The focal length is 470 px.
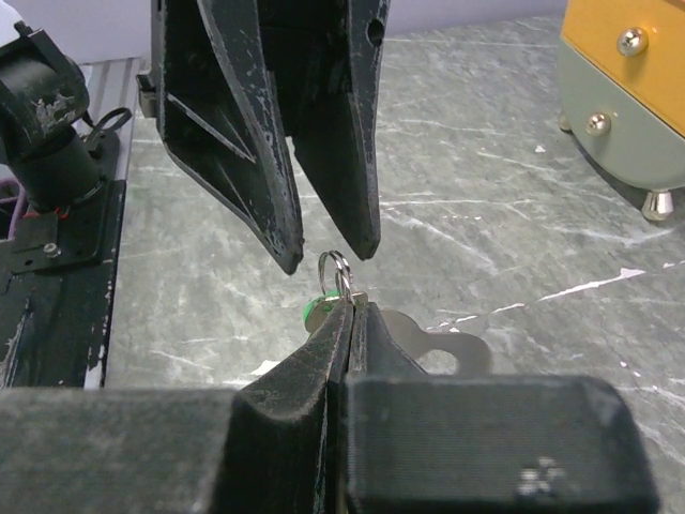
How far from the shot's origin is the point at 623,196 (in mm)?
433

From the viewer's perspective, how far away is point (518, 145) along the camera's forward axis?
0.497m

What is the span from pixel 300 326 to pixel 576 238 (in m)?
0.255

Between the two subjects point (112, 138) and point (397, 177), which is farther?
point (112, 138)

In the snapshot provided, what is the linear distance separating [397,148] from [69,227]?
1.074ft

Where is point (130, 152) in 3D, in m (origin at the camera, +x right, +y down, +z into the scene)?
(-0.233, -0.115, 0.526)

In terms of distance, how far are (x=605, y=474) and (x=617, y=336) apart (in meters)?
0.362

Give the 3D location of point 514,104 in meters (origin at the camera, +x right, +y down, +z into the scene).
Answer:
(0.210, -0.186, 0.551)

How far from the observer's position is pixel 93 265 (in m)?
0.414

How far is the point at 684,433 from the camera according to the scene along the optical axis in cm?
28.3

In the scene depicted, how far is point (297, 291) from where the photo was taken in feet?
1.253

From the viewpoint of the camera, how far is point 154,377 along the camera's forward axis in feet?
1.116

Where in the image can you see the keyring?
[340, 265]

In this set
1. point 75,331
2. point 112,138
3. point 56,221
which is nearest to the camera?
point 75,331

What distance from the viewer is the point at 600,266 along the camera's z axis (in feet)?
1.242

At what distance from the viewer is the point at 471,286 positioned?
37.4 centimetres

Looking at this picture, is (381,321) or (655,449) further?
(655,449)

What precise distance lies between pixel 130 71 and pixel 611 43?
1.950 feet
